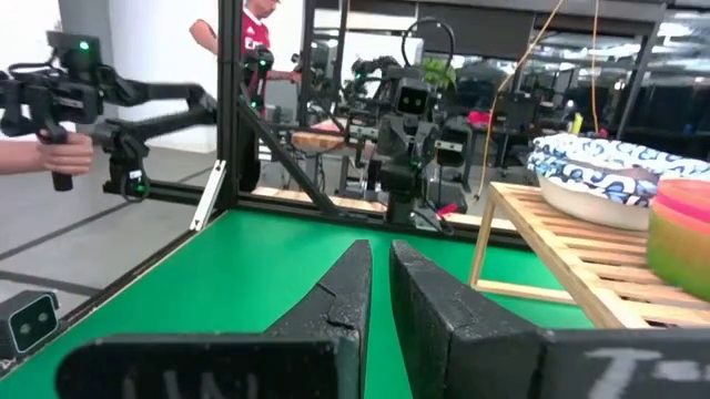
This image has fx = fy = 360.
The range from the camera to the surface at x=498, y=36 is 385.1 cm.
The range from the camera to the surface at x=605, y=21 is 378.9 cm.
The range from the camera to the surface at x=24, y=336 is 33.9 cm.
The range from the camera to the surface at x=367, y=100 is 55.4 cm.
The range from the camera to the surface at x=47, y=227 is 216.4 cm.
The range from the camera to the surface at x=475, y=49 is 390.7 cm.
